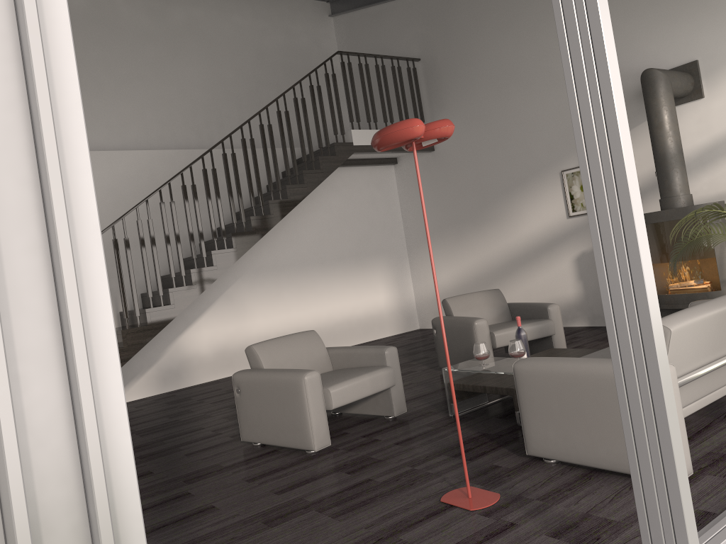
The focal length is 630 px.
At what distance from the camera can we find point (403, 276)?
1006 cm

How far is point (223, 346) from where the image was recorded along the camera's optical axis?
815cm

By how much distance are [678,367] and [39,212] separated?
2848 mm

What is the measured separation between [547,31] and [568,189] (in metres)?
1.94

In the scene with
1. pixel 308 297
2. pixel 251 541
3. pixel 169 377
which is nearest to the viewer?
pixel 251 541

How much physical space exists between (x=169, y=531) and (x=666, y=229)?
5057 mm

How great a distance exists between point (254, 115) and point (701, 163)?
4.99 m

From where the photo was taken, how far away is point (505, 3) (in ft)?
26.5

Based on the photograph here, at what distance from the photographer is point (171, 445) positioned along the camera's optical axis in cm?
494

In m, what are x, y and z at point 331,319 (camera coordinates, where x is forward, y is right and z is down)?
(9.17, -0.46, 1.05)

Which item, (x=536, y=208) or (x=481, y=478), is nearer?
(x=481, y=478)

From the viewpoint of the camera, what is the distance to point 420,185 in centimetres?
299

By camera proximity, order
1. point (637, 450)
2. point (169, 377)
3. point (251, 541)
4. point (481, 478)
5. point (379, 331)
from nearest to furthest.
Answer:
point (637, 450), point (251, 541), point (481, 478), point (169, 377), point (379, 331)

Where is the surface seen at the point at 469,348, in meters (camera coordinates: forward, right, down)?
(5.61, 0.95, 0.90)

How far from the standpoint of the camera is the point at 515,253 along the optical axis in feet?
27.6

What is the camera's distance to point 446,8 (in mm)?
8913

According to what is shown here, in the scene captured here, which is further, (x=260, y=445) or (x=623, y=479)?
(x=260, y=445)

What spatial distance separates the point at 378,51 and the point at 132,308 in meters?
5.62

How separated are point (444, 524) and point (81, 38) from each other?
26.9 ft

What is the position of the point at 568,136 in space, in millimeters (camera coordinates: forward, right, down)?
(7562, 2479, -1341)

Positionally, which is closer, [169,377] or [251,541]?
[251,541]

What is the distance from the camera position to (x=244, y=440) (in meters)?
4.55

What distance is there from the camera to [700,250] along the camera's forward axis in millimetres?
5800
